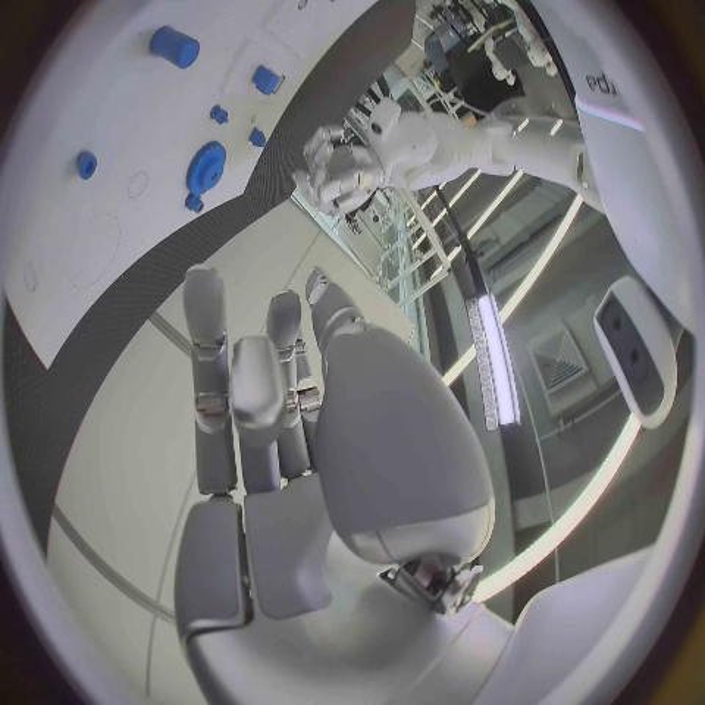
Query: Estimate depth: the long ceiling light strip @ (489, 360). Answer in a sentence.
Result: The long ceiling light strip @ (489, 360) lies at roughly 53.3 cm from the camera.
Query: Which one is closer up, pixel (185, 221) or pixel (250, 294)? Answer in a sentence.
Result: Out of pixel (185, 221) and pixel (250, 294), closest to the camera is pixel (185, 221).
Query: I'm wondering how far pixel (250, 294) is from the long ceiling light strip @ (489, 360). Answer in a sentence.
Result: The real-world distance between the long ceiling light strip @ (489, 360) and pixel (250, 294) is approximately 121.8 cm.
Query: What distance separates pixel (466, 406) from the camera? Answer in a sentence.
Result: From the look of it, pixel (466, 406) is 201.3 cm from the camera.
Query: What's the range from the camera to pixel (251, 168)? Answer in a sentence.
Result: The distance between the lens and pixel (251, 168) is 27.9 cm.
